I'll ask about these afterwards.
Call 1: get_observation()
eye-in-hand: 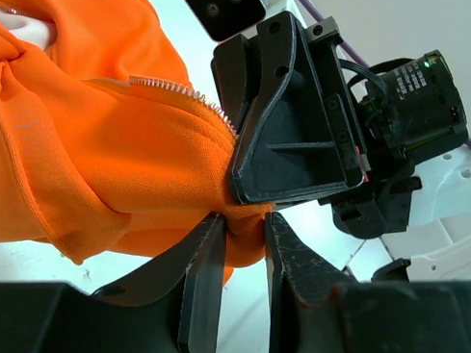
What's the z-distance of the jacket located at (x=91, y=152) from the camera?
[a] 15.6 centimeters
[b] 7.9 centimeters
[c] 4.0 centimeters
a
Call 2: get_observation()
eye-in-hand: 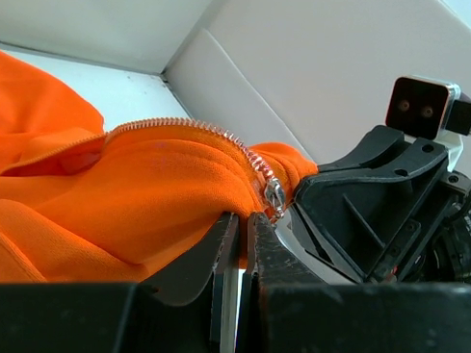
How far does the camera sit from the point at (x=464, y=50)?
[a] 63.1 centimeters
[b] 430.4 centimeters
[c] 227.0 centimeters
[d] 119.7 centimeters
a
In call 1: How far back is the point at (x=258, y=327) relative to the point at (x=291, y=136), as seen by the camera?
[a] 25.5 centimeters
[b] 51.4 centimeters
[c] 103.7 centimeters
a
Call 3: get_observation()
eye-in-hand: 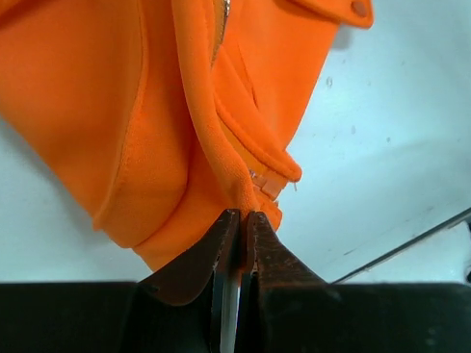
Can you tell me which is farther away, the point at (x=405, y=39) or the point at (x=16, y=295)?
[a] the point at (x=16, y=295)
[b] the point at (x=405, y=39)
b
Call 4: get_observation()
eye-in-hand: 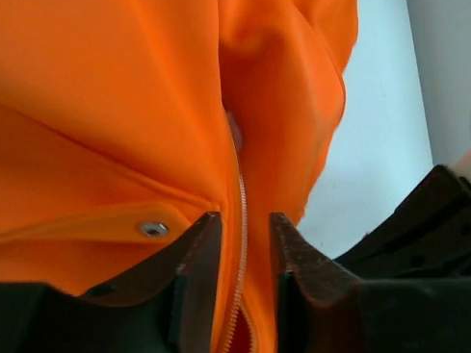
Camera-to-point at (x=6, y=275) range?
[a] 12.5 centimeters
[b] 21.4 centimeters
b
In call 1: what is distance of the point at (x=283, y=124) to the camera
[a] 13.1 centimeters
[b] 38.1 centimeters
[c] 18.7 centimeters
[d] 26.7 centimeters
c
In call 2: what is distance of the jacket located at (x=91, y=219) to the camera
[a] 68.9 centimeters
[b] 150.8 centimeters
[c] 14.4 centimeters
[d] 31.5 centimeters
c
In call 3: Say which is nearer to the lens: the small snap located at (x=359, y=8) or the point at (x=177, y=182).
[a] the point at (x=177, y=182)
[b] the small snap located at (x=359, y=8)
a
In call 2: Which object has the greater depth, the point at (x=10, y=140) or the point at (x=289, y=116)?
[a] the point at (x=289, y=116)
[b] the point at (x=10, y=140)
a
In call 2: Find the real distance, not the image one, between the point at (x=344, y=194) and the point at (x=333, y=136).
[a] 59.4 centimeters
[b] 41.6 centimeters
a
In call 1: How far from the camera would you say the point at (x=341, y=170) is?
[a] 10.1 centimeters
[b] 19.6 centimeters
b
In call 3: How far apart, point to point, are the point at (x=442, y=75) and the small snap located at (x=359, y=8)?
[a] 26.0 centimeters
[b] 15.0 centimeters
b
